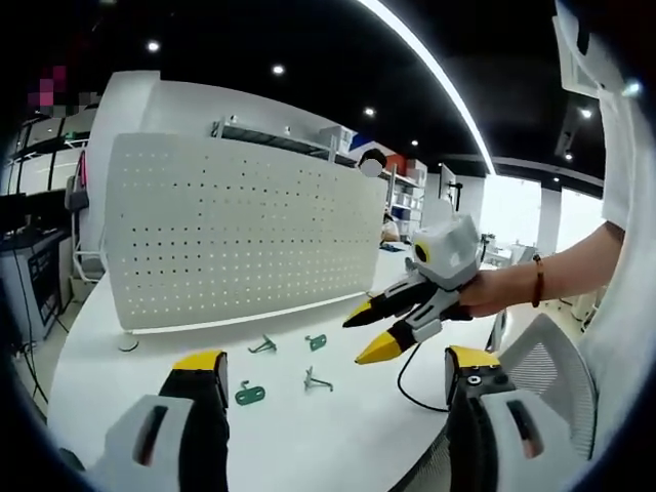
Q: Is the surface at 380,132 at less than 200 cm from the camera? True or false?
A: False.
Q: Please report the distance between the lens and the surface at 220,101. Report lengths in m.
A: Around 2.065 m.
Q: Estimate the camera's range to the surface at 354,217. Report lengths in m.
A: Around 0.590 m.
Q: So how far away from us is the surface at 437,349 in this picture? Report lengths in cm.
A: Around 40.3 cm.
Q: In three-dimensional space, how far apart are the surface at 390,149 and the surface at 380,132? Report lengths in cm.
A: Around 54.8 cm.
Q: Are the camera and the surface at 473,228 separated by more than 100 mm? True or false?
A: True.
